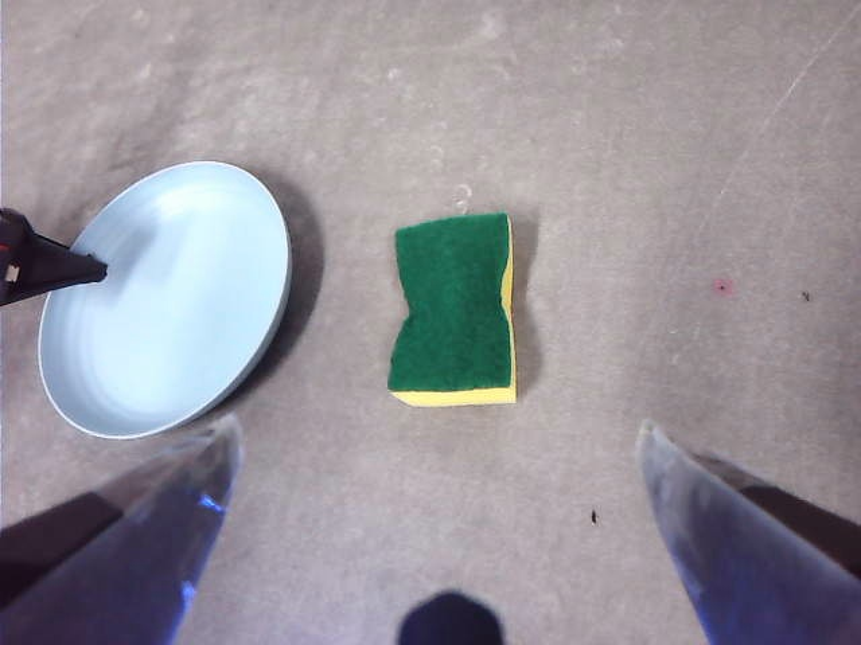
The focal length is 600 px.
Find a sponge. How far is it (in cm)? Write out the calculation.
Location: (455, 308)
Edge pixels: (448, 218), (453, 404)
Apparent span = sqrt((453 - 448)^2 + (404 - 218)^2) = 186 px
True span ≈ 10.2 cm
Depth = focal length * true span / apparent span = 600 * 10.2 / 186 = 32.9 cm
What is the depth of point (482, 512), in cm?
31.0
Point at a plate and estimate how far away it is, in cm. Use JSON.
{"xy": [162, 303], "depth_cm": 42.9}
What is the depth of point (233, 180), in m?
0.424
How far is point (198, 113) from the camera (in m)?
0.493
